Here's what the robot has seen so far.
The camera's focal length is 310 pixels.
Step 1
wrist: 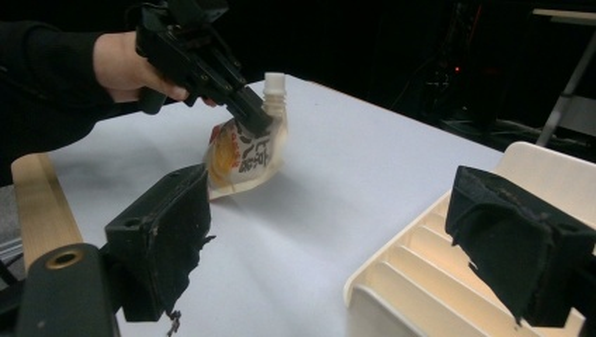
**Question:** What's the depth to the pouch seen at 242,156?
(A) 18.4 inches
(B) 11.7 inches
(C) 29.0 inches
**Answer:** (B) 11.7 inches

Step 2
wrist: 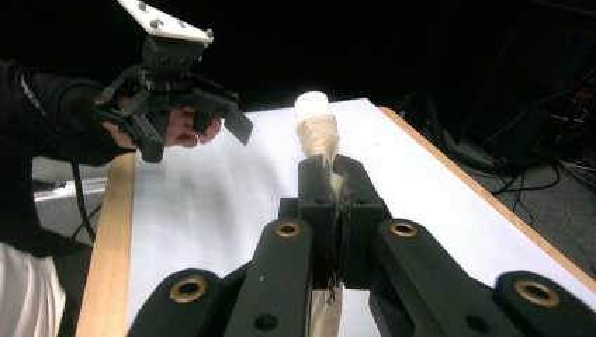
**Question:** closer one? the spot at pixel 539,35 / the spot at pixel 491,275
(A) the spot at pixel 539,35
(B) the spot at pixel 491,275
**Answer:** (B) the spot at pixel 491,275

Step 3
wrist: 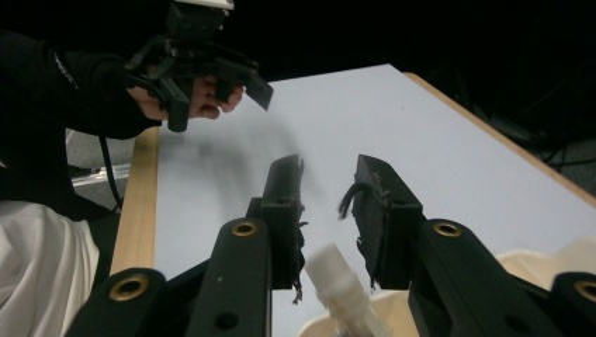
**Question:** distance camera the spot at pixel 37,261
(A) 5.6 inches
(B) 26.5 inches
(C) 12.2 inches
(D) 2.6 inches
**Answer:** (C) 12.2 inches

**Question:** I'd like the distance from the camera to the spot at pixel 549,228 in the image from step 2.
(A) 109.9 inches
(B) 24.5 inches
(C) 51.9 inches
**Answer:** (C) 51.9 inches

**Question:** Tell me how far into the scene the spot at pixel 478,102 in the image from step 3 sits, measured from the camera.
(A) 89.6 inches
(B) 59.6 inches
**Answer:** (B) 59.6 inches

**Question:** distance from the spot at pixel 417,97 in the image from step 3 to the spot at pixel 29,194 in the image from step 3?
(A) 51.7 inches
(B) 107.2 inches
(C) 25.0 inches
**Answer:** (C) 25.0 inches

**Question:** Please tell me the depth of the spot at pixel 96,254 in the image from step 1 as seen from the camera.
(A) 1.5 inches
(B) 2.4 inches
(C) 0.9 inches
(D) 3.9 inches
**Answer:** (B) 2.4 inches

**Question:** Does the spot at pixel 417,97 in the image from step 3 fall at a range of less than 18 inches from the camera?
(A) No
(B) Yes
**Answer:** (A) No

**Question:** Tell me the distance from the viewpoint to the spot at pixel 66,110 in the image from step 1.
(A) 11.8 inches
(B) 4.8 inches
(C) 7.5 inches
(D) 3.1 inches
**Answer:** (A) 11.8 inches

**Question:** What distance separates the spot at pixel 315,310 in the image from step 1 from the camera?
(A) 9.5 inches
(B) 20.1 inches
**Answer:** (A) 9.5 inches

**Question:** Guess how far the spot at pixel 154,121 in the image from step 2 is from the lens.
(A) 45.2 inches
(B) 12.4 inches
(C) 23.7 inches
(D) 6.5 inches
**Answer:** (B) 12.4 inches

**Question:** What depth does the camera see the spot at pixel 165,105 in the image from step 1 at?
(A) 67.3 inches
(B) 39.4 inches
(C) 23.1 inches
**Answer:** (C) 23.1 inches

